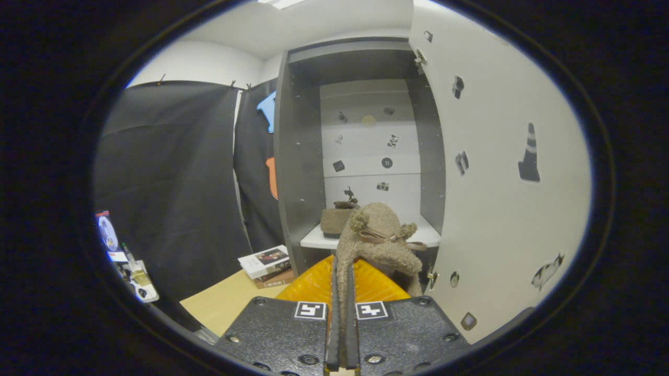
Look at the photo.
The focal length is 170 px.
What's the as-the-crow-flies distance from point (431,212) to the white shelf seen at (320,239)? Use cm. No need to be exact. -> They're about 34 centimeters apart.
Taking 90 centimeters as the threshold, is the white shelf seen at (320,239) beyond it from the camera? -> nope
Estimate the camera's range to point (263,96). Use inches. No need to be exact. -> 38 inches or so.
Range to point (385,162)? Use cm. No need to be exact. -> Somewhere near 57 centimeters.
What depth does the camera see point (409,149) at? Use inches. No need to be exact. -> It's roughly 22 inches from the lens.
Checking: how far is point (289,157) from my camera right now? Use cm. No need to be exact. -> It's 40 centimeters away.
